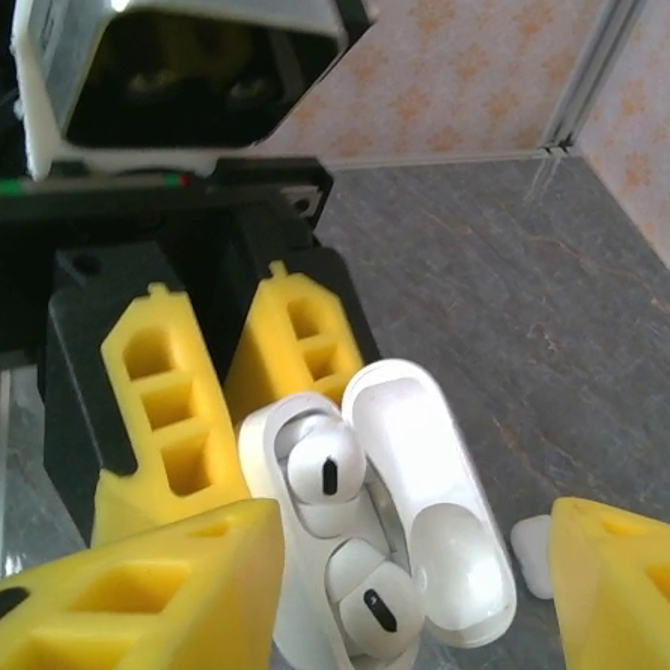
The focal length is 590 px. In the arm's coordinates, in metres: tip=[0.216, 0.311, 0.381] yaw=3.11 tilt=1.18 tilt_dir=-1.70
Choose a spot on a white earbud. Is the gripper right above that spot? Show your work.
White earbud: at (377, 601)
Spot straight below the gripper: (387, 575)
Error right in the image ≈ -0.002 m
Error up in the image ≈ -0.005 m
Image right, in the arm's axes = (cos(yaw), sin(yaw)) = (cos(3.11), sin(3.11)) = (-1.000, 0.032)
Image up, in the arm's axes = (-sin(yaw), cos(yaw)) = (-0.032, -1.000)
Move = error right · image right + error up · image up = -0.002 · (-1.000, 0.032) + (-0.005) · (-0.032, -1.000) = (0.002, 0.005) m
Target = tip + move = (0.216, 0.311) + (0.002, 0.005) = (0.218, 0.316) m
Length of the move = √(0.002² + 0.005²) = 0.005 m
Lined up (within 0.02 m)? 0.005 < 0.02, so yes
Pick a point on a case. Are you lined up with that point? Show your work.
Case: at (420, 511)
Spot straight below the gripper: (387, 575)
Error right in the image ≈ 0.006 m
Error up in the image ≈ 0.012 m
Image right, in the arm's axes = (cos(yaw), sin(yaw)) = (cos(3.11), sin(3.11)) = (-1.000, 0.032)
Image up, in the arm's axes = (-sin(yaw), cos(yaw)) = (-0.032, -1.000)
Move = error right · image right + error up · image up = 0.006 · (-1.000, 0.032) + 0.012 · (-0.032, -1.000) = (-0.006, -0.012) m
Target = tip + move = (0.216, 0.311) + (-0.006, -0.012) = (0.210, 0.299) m
Length of the move = √((-0.006)² + (-0.012)²) = 0.013 m
Lined up (within 0.02 m)? 0.013 < 0.02, so yes
